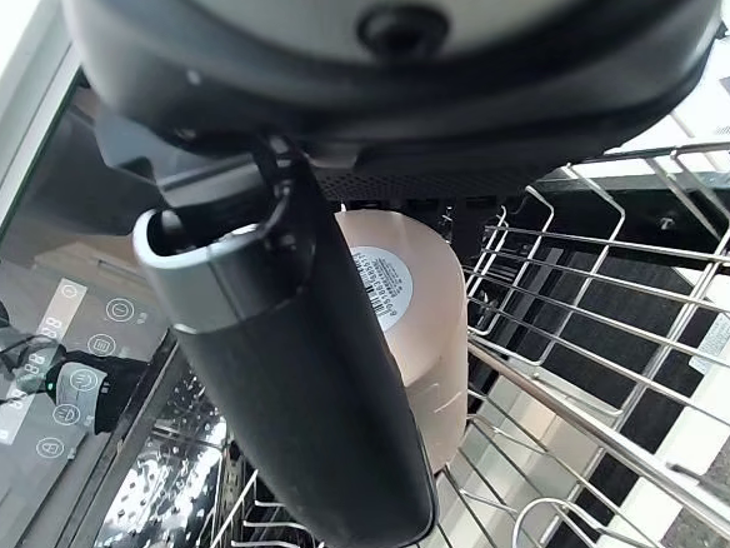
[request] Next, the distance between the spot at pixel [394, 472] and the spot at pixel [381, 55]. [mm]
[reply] My estimate is 78 mm.
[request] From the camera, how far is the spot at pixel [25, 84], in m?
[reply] Roughly 0.191 m from the viewpoint.
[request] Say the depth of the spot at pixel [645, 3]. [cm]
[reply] Its depth is about 4.3 cm.
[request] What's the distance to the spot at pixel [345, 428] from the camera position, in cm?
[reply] 7.1 cm.
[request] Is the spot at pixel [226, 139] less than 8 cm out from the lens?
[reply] Yes.
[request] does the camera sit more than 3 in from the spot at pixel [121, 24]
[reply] No.
